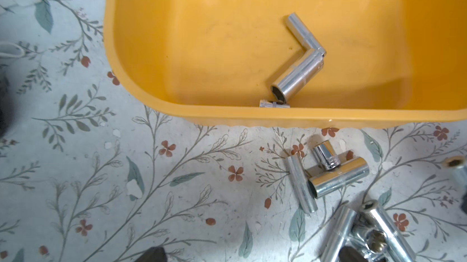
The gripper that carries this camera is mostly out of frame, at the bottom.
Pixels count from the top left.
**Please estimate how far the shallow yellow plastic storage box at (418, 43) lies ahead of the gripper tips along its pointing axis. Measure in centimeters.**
13cm.

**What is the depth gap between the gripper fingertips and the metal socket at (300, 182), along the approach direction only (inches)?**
3in.

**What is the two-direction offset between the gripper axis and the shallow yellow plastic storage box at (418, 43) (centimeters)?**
Right 15cm, then up 9cm.

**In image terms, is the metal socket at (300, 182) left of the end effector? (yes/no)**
No.

